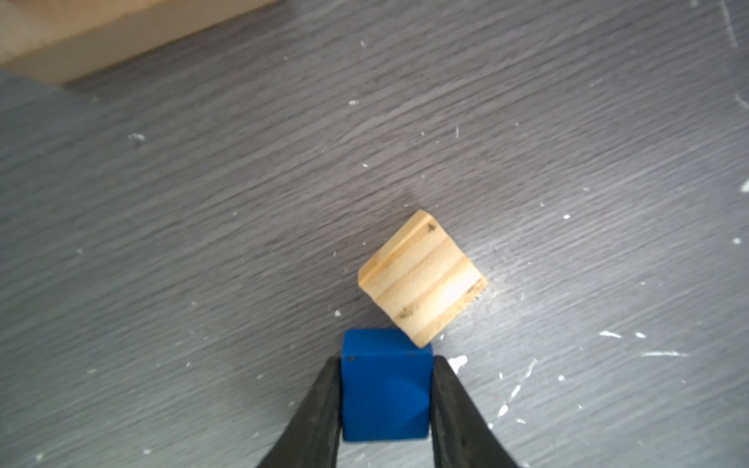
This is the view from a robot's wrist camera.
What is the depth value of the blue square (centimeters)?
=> Roughly 8.2 centimeters.
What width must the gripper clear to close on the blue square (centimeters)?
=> 2.8 centimeters, roughly.
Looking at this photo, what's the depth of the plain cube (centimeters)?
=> 8.1 centimeters.
